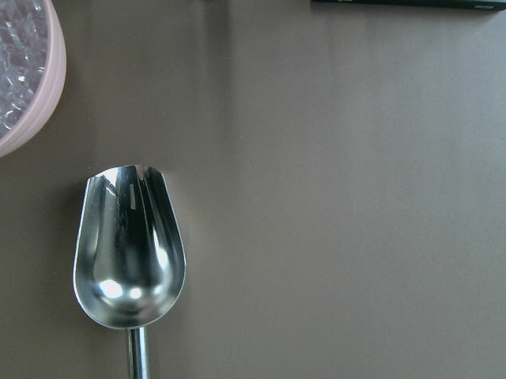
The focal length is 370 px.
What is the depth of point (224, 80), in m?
0.363
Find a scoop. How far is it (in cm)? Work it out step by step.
Location: (129, 264)
Opposite edges: (75, 264), (184, 278)
Size in the image = sqrt((184 - 75)^2 + (278 - 264)^2) = 110 px
Physical size: about 9.6 cm
Distance from the camera = focal length * physical size / size in the image = 370 * 9.6 / 110 = 32.3 cm
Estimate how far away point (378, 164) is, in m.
0.373
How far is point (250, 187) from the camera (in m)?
0.365
